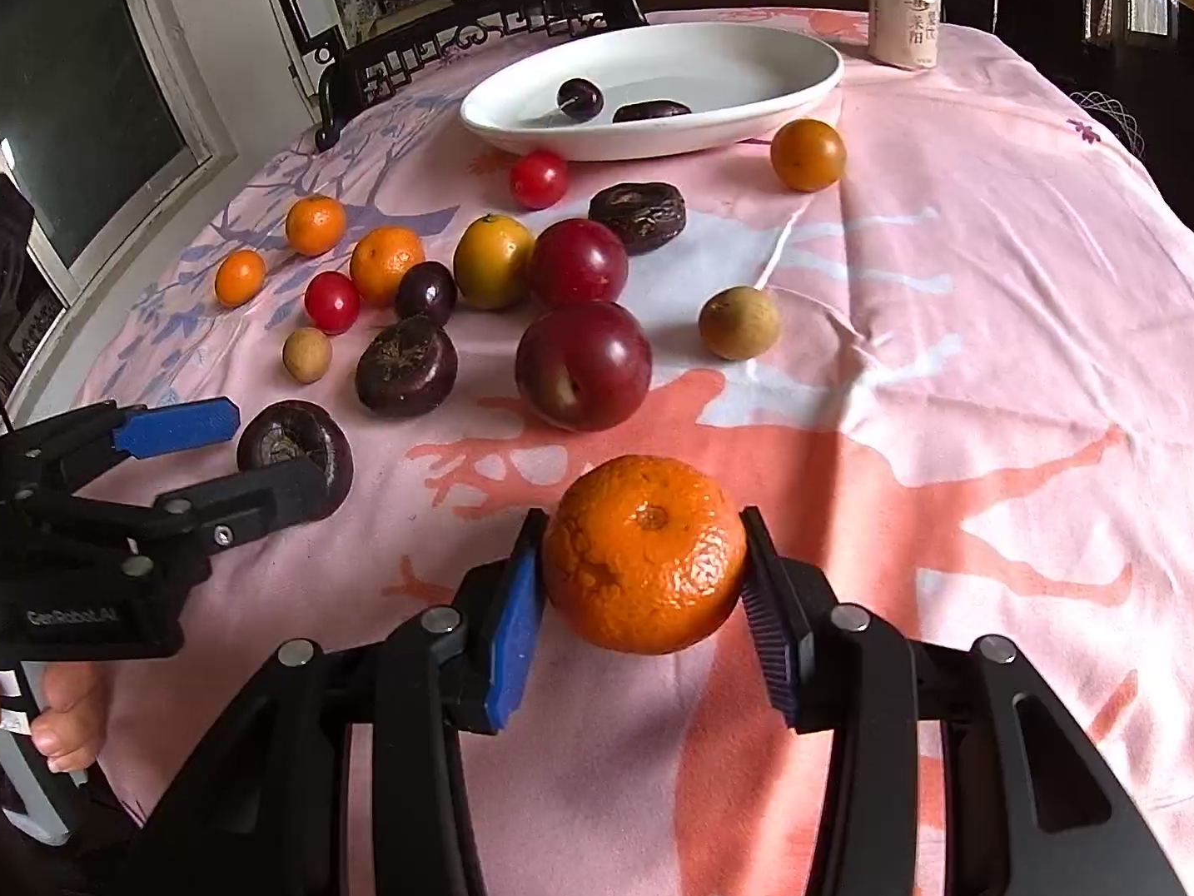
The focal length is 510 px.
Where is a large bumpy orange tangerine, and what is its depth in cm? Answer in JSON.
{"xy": [647, 553], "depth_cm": 9.3}
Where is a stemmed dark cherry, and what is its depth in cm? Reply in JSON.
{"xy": [580, 99], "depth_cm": 28.8}
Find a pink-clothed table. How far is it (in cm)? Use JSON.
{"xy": [1030, 349], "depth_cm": 14.8}
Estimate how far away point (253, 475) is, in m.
0.10
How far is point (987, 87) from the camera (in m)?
0.30
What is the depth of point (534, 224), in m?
0.24
